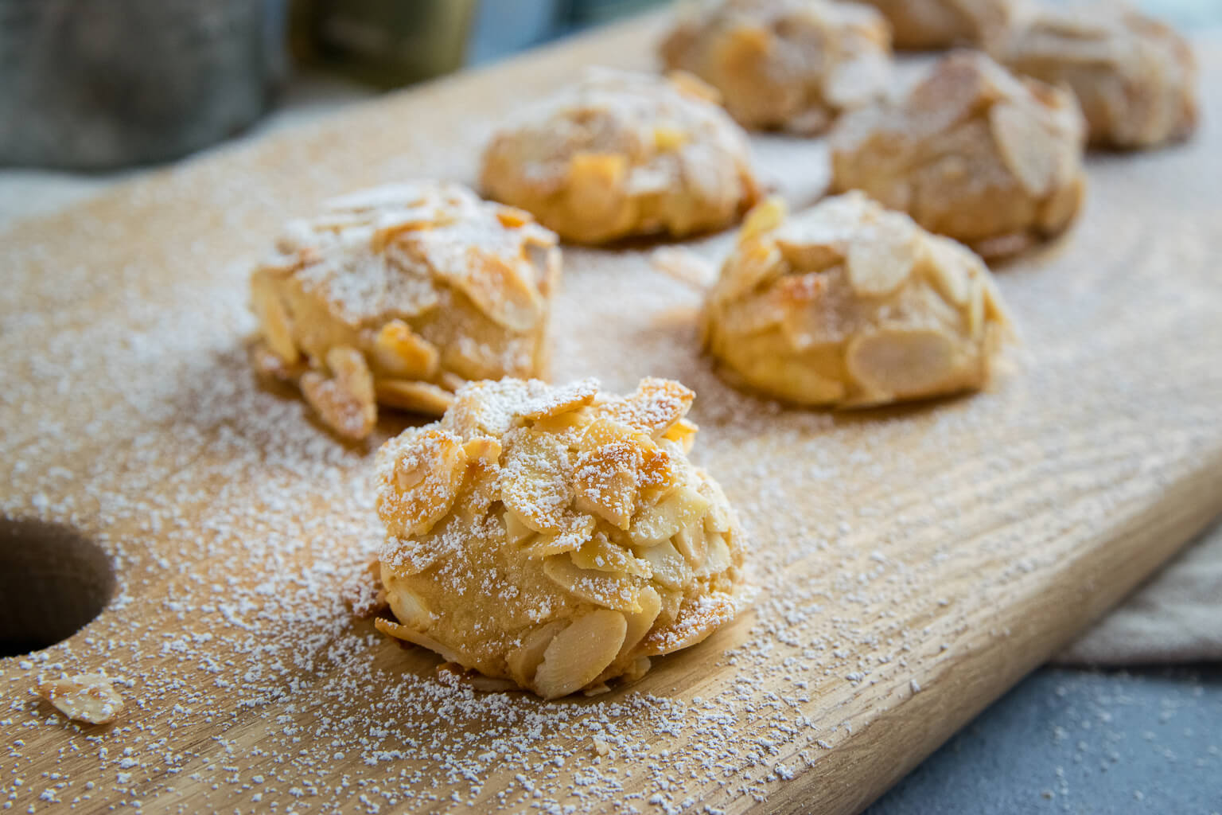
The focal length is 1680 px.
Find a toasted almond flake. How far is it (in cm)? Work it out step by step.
Position in the image: (903, 360)
Edges: (846, 360), (958, 360)
Size in the image = 958 - 846 = 112 px
Actual size ≈ 1.6 cm
Distance = focal length × actual size / size in the image = 1680 × 1.6 / 112 = 24.0 cm
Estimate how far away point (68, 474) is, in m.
0.221
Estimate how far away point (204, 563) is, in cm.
20.7
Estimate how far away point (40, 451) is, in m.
0.225
